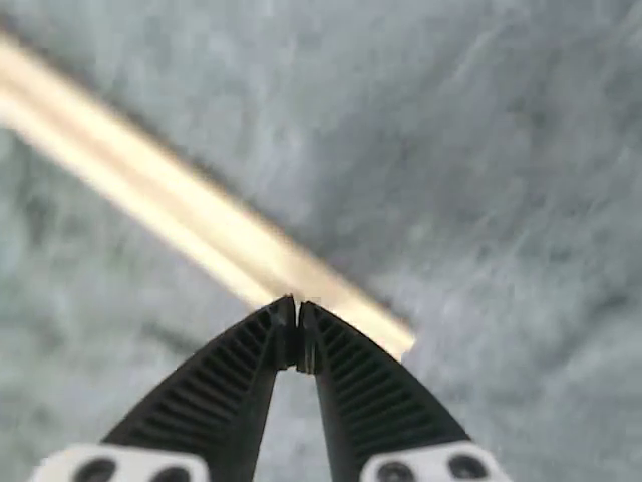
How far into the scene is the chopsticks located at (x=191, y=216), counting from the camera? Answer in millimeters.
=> 123 millimeters.
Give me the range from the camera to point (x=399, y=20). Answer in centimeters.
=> I'd estimate 10.5 centimeters.
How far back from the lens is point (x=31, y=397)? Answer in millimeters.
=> About 150 millimeters.
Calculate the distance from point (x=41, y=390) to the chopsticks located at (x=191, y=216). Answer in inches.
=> About 3.3 inches, straight-line.
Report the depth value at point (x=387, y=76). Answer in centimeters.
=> It's roughly 11.0 centimeters from the lens.
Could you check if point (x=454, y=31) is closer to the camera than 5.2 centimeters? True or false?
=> false
